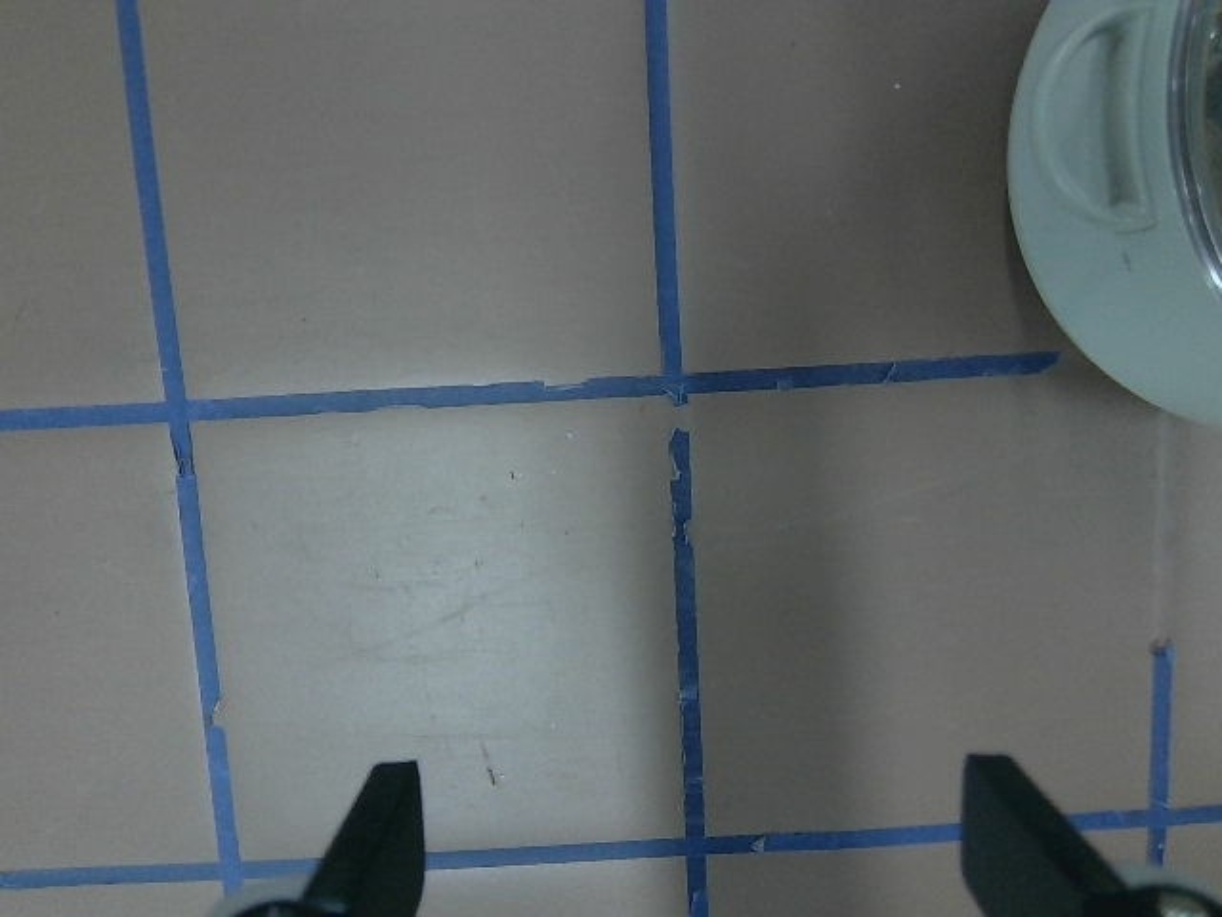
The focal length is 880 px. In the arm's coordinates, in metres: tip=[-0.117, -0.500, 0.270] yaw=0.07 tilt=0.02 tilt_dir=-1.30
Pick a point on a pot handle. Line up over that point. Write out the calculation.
Pot handle: pixel (1108, 113)
Where the gripper would land: (639, 506)
Error right in the picture ≈ 0.174 m
Error up in the picture ≈ 0.161 m
Picture right, in the arm's axes = (cos(yaw), sin(yaw)) = (cos(0.07), sin(0.07)) = (0.998, 0.070)
Picture up, in the arm's axes = (-sin(yaw), cos(yaw)) = (-0.070, 0.998)
Move = error right × picture right + error up × picture up = 0.174 × (0.998, 0.070) + 0.161 × (-0.070, 0.998) = (0.162, 0.173) m
New position = tip + move = (-0.117, -0.500) + (0.162, 0.173) = (0.045, -0.327) m
Distance to move = √(0.162² + 0.173²) = 0.237 m
Lined up already (within 0.02 m)? 0.237 ≥ 0.02, so no
